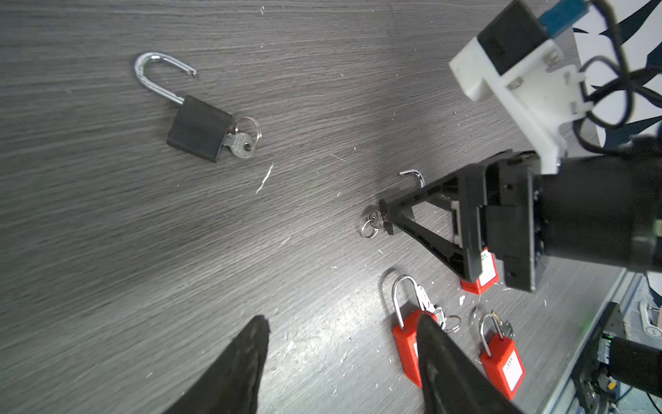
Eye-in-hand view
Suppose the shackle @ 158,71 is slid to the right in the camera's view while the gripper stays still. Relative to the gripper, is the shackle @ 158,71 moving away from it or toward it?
Toward it

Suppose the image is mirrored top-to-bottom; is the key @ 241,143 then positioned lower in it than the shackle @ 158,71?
No

